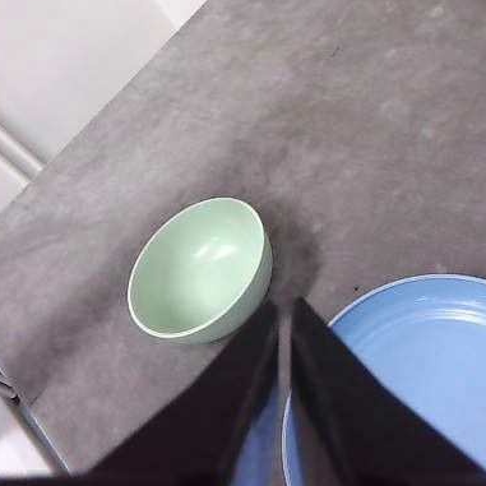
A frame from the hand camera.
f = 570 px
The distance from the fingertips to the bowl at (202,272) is 444 millimetres.
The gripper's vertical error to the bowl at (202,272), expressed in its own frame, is 212 millimetres down.
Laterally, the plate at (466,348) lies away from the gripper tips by 126 millimetres to the right.
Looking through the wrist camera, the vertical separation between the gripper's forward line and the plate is 178 millimetres down.
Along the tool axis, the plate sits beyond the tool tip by 222 millimetres.
